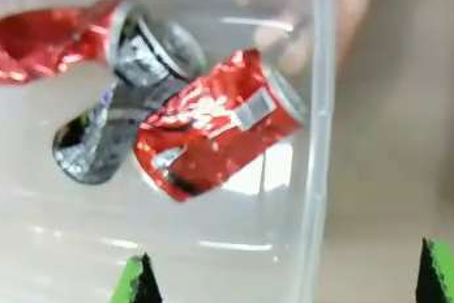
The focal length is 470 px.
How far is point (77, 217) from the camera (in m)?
0.357
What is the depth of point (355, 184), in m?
0.392
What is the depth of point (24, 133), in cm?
35.6
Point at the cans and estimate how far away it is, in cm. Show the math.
Pixel: (221, 120)
Opposite edges: (148, 176), (282, 78)
Span in pixels = sqrt((282 - 148)**2 + (176 - 78)**2) = 166 px
Actual span ~ 9.3 cm
Distance from the camera = focal length * actual span / span in pixels = 470 * 9.3 / 166 = 26.3 cm
